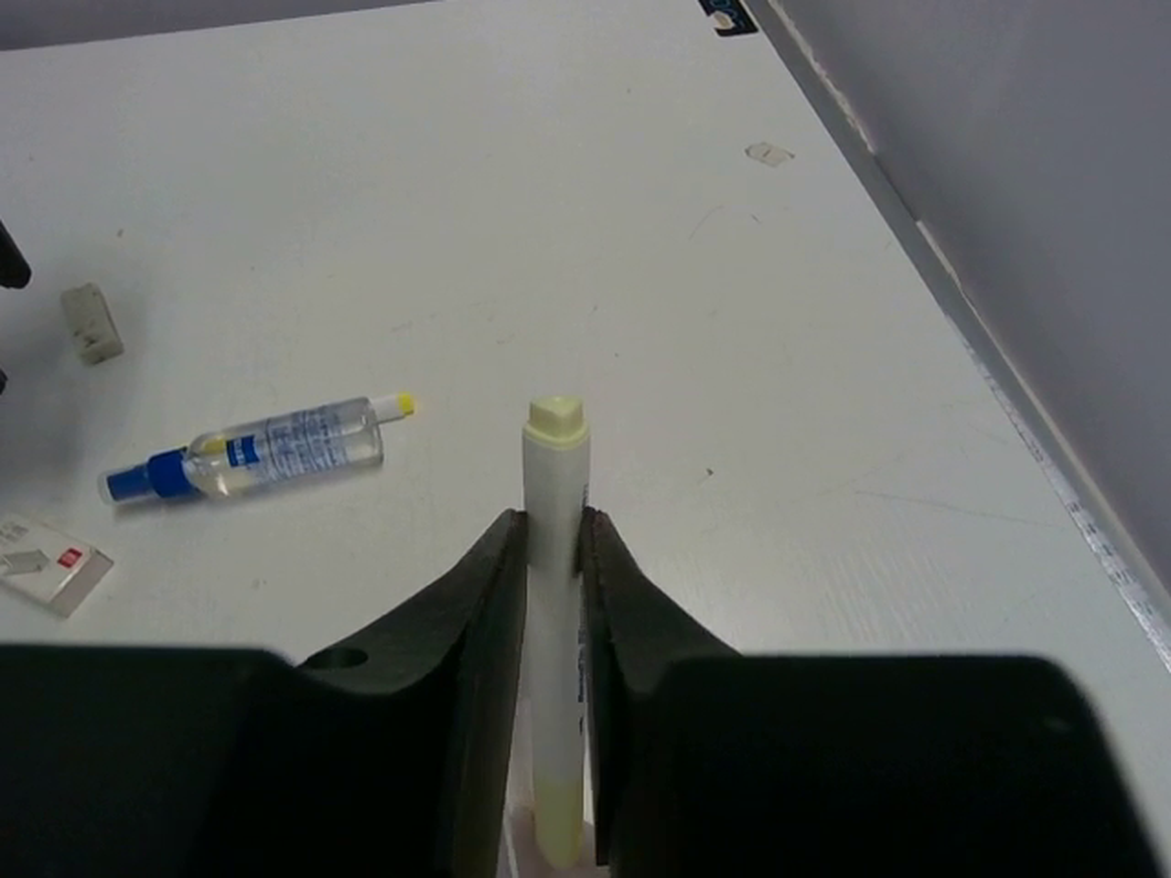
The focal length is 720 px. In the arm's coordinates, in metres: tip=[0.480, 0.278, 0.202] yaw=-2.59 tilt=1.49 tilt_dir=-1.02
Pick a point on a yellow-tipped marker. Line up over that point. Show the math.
Yellow-tipped marker: pixel (553, 449)
Where the gripper would land: (555, 529)
Offset right in the picture ≈ -0.001 m
Offset up in the picture ≈ 0.010 m
Picture right, in the arm's axes = (cos(yaw), sin(yaw)) = (cos(-2.59), sin(-2.59)) = (-0.852, -0.524)
Picture up, in the arm's axes = (-sin(yaw), cos(yaw)) = (0.524, -0.852)
Move = offset right × picture right + offset up × picture up = -0.001 × (-0.852, -0.524) + 0.010 × (0.524, -0.852) = (0.006, -0.008) m
New position = tip + move = (0.480, 0.278) + (0.006, -0.008) = (0.486, 0.270) m
Length of the move = √(0.006² + (-0.008)²) = 0.010 m
Lined up to begin with (within 0.02 m)? 0.010 < 0.02, so yes
